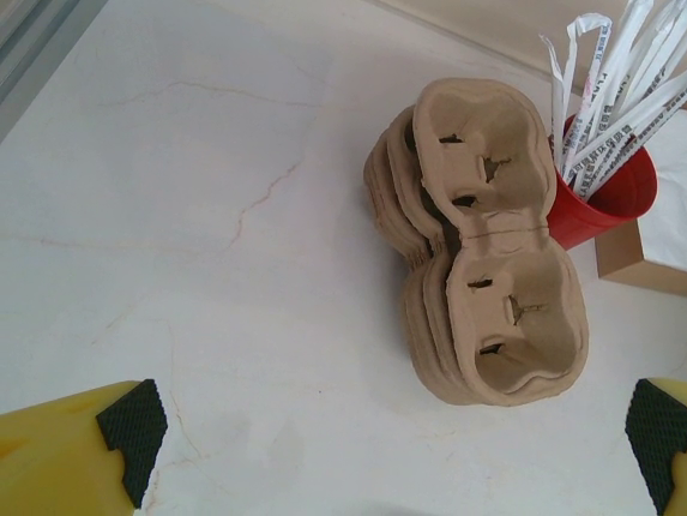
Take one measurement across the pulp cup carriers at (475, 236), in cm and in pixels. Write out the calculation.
Actual span: about 20.9 cm
Edge pixels: (435, 82), (520, 403)
Span in the image = sqrt((520 - 435)^2 + (403 - 82)^2) = 332 px
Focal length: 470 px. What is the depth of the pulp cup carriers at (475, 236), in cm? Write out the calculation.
Depth = focal length * actual span / span in the image = 470 * 20.9 / 332 = 29.6 cm
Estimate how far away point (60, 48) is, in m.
0.395
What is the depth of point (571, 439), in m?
0.388
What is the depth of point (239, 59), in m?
0.433
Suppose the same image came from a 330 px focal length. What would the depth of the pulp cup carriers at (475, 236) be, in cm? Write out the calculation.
Depth = focal length * actual span / span in the image = 330 * 20.9 / 332 = 20.8 cm
